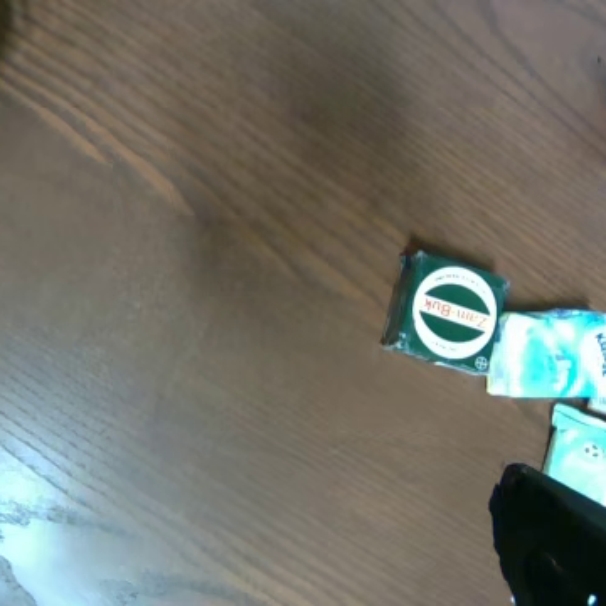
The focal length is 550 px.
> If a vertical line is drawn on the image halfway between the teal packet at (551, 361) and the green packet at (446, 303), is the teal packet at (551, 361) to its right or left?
Right.
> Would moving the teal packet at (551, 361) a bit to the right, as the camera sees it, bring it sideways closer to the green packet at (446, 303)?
No.
